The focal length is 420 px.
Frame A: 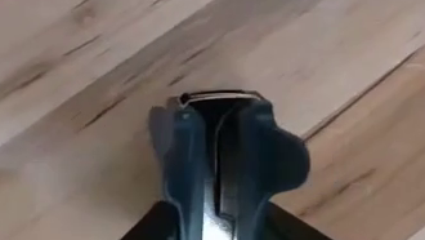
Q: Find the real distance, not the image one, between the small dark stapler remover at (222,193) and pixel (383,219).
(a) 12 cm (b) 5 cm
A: (b) 5 cm
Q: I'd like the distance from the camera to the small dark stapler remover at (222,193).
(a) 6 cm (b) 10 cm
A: (b) 10 cm
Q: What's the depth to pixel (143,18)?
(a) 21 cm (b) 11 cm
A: (b) 11 cm
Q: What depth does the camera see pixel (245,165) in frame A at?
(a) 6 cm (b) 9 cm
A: (b) 9 cm
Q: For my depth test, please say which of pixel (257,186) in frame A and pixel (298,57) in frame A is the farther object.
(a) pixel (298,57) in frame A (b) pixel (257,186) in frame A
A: (a) pixel (298,57) in frame A
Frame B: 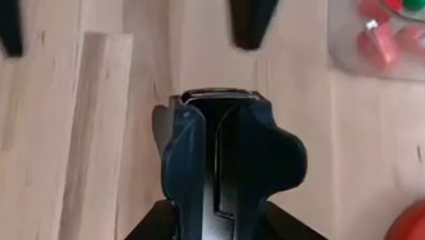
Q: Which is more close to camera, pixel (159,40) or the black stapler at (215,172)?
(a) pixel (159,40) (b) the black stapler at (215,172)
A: (b) the black stapler at (215,172)
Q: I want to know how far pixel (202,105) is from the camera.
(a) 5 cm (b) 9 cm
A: (b) 9 cm
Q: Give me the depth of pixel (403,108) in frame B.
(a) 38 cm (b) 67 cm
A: (a) 38 cm
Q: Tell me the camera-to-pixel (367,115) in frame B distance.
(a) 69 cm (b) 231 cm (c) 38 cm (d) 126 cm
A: (c) 38 cm
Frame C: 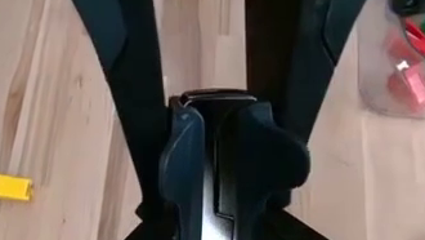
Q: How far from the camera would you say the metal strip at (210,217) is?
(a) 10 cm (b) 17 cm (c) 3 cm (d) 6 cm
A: (a) 10 cm
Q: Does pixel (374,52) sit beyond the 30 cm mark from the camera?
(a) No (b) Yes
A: (b) Yes
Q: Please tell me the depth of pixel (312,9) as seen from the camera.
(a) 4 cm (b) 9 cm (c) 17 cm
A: (b) 9 cm
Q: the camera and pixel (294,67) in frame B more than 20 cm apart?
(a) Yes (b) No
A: (a) Yes
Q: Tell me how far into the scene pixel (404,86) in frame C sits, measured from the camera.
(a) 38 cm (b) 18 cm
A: (a) 38 cm
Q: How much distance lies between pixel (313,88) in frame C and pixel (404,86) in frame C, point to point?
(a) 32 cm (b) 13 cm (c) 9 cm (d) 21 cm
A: (a) 32 cm
